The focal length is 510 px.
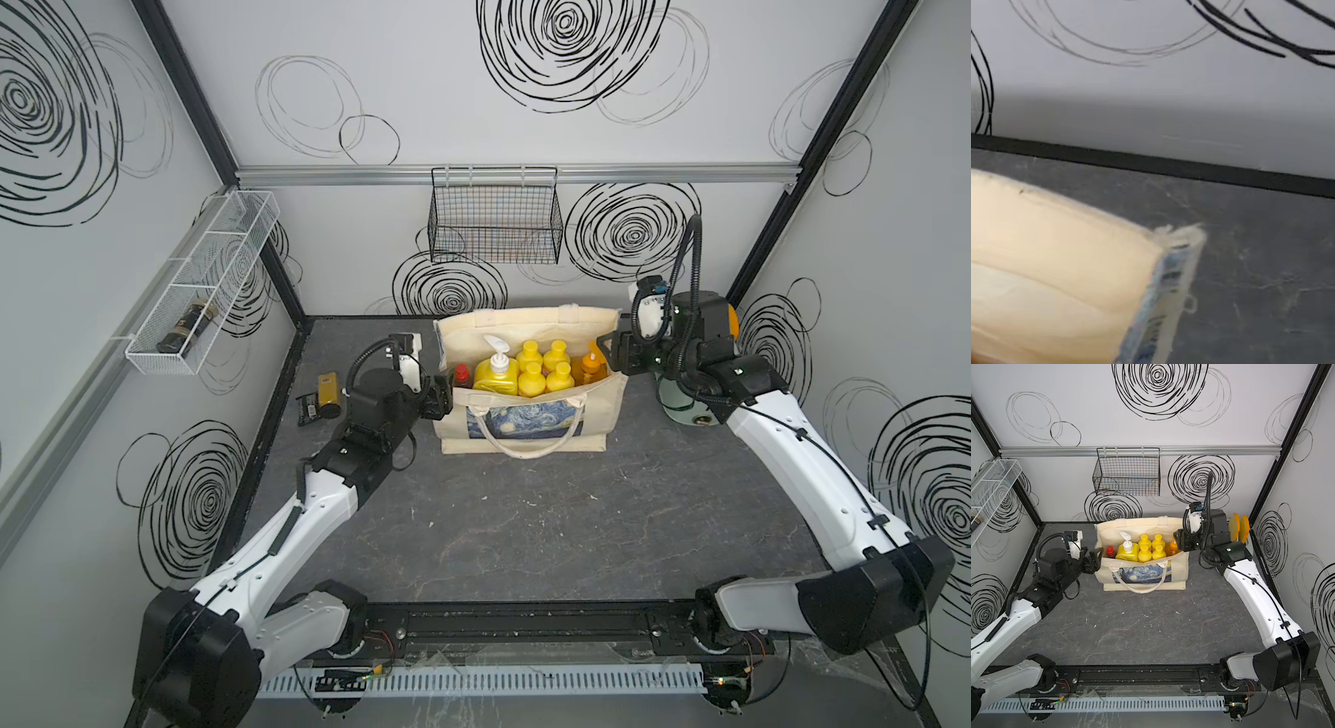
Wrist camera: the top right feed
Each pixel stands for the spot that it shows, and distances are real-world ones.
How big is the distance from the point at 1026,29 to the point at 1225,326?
0.305 metres

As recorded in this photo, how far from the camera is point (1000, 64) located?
0.525 meters

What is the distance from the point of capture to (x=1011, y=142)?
0.583 m

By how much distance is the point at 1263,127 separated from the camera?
1.794ft

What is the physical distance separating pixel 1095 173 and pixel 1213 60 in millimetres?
136

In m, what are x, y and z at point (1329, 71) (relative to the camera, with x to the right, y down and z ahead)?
(0.126, -0.077, 0.504)

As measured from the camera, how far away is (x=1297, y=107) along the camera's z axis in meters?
0.531

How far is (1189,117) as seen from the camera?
0.548 metres

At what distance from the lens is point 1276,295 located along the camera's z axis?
0.477 m

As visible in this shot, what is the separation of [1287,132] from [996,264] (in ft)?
1.393

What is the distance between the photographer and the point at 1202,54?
502 millimetres

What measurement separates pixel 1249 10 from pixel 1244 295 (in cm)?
21.0

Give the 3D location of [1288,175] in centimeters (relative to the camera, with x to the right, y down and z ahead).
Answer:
(11.5, -0.2, 57.2)

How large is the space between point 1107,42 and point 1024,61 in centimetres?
8.5

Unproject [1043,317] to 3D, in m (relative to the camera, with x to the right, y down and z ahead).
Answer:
(-0.035, 0.042, 0.167)

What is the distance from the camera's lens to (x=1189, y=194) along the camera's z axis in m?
0.530

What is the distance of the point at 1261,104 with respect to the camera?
0.532 metres
